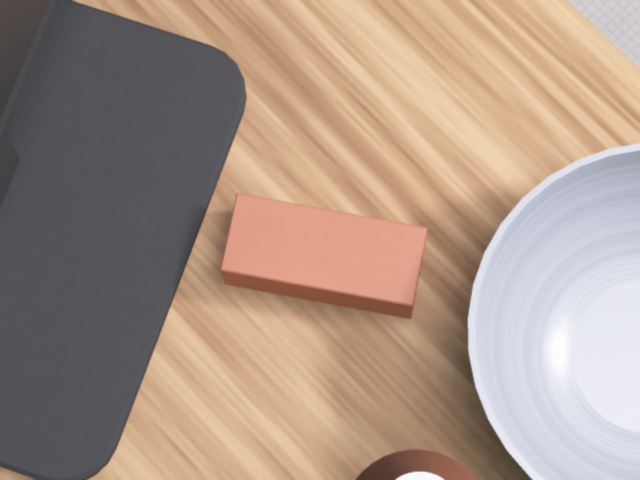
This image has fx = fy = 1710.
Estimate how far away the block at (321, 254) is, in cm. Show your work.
Actual size ≈ 8.8 cm
Edges: (227, 237), (419, 273)
Size in the image = sqrt((419 - 227)^2 + (273 - 237)^2) = 195 px
Distance = focal length * actual size / size in the image = 1710 * 8.8 / 195 = 77.2 cm
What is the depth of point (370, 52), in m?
0.823
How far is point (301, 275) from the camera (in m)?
0.765
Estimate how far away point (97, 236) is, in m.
0.793
